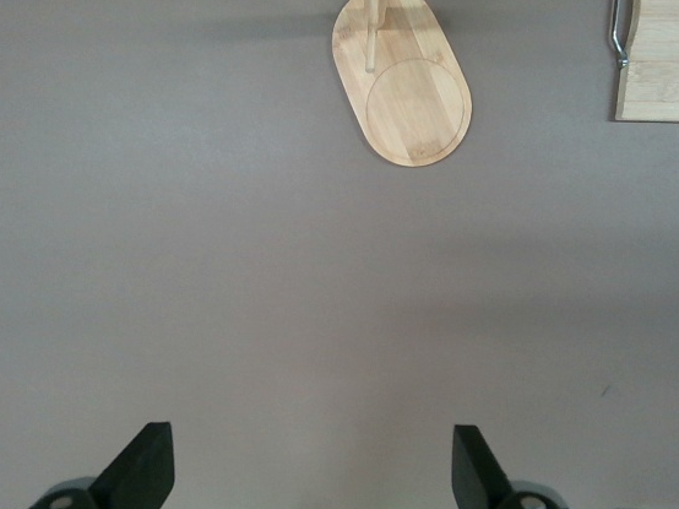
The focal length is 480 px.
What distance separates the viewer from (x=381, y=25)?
0.565 meters

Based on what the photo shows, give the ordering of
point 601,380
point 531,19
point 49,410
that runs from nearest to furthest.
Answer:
1. point 531,19
2. point 601,380
3. point 49,410

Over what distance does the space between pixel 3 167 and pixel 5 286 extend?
6.44 inches

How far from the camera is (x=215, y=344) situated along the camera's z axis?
661 millimetres

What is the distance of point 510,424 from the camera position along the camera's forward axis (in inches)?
25.96

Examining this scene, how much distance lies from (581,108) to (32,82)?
2.287 ft

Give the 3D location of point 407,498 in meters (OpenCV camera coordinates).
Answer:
(0.101, 0.361, 0.685)

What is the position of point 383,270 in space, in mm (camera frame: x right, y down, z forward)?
(58, 22, 634)

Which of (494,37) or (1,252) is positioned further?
(1,252)

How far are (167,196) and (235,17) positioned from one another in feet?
0.789

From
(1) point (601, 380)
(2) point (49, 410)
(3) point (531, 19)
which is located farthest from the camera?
(2) point (49, 410)

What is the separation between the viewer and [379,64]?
1.920 feet

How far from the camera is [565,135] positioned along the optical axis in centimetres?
59.7

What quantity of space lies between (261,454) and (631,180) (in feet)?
2.055

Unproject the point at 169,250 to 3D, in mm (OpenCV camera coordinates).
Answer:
(-229, -5, 643)

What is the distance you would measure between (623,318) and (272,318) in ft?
1.553

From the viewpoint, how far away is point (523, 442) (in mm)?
662

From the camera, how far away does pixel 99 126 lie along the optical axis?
62.2 centimetres

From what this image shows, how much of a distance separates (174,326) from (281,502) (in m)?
0.307

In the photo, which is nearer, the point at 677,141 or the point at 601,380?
the point at 677,141

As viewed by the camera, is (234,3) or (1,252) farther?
(1,252)

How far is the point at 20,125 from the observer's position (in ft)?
2.052

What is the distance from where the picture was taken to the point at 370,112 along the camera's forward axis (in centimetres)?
59.4
